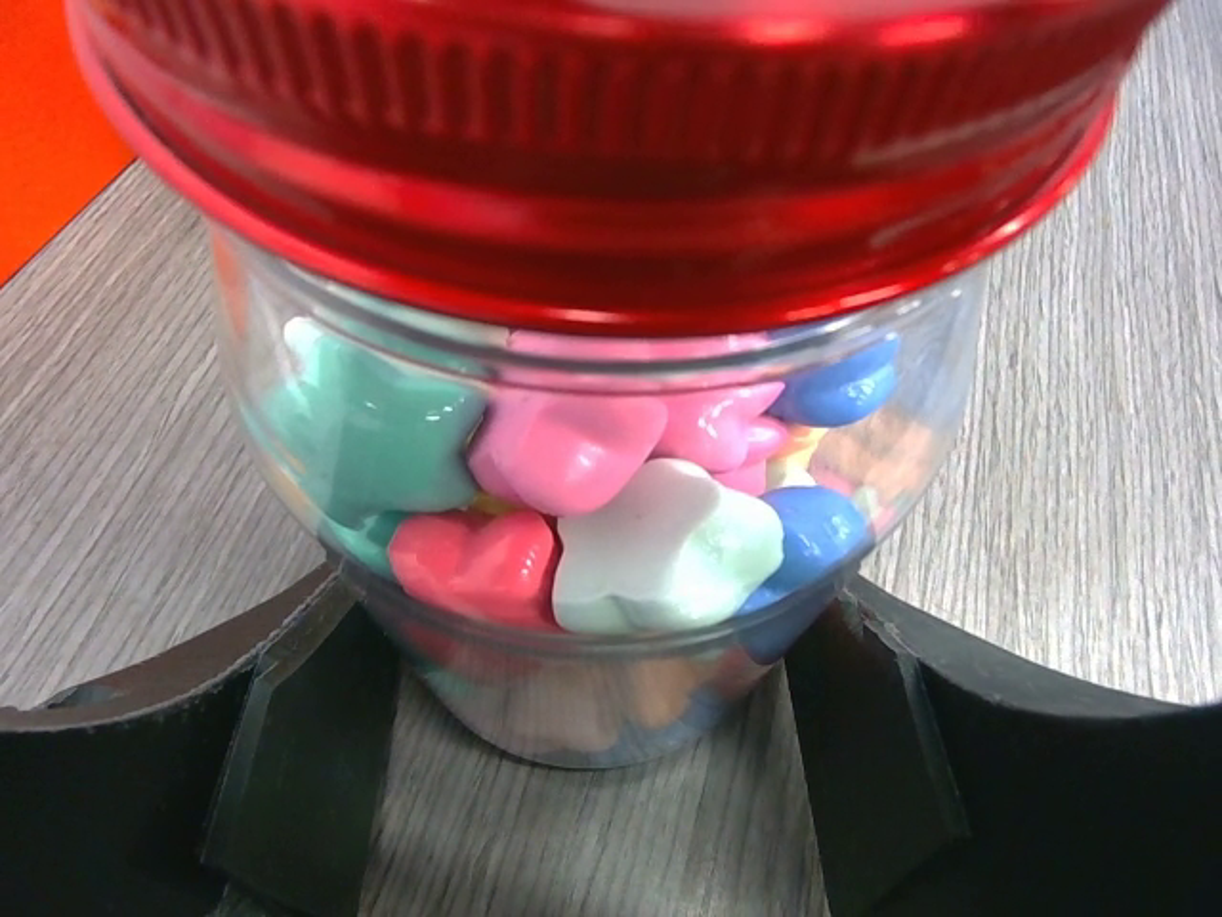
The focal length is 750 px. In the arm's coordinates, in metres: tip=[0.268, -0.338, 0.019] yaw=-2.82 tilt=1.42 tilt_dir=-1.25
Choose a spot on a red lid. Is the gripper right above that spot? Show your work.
Red lid: at (625, 167)
Spot straight below the gripper: (596, 569)
Gap right in the picture ≈ 0.002 m
Gap up in the picture ≈ -0.022 m, ignoring height (the point only appears above the landing spot because of the viewpoint)
Picture right, in the arm's axes = (cos(yaw), sin(yaw)) = (cos(-2.82), sin(-2.82)) = (-0.949, -0.316)
Picture up, in the arm's axes = (-sin(yaw), cos(yaw)) = (0.316, -0.949)
Move = gap right × picture right + gap up × picture up = 0.002 × (-0.949, -0.316) + (-0.022) × (0.316, -0.949) = (-0.009, 0.020) m
Goal = tip + move = (0.268, -0.338) + (-0.009, 0.020) = (0.259, -0.318) m
Length of the move = √((-0.009)² + 0.020²) = 0.022 m
Lined up (within 0.02 m)? 0.022 ≥ 0.02, so no
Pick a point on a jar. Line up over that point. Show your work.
Jar: at (600, 310)
Spot straight below the gripper: (596, 569)
Gap right in the picture ≈ 0.000 m
Gap up in the picture ≈ -0.024 m, ignoring height (the point only appears above the landing spot because of the viewpoint)
Picture right, in the arm's axes = (cos(yaw), sin(yaw)) = (cos(-2.82), sin(-2.82)) = (-0.949, -0.316)
Picture up, in the arm's axes = (-sin(yaw), cos(yaw)) = (0.316, -0.949)
Move = gap right × picture right + gap up × picture up = 0.000 × (-0.949, -0.316) + (-0.024) × (0.316, -0.949) = (-0.008, 0.023) m
Goal = tip + move = (0.268, -0.338) + (-0.008, 0.023) = (0.260, -0.315) m
Length of the move = √((-0.008)² + 0.023²) = 0.024 m
Already lined up (within 0.02 m)? 0.024 ≥ 0.02, so no
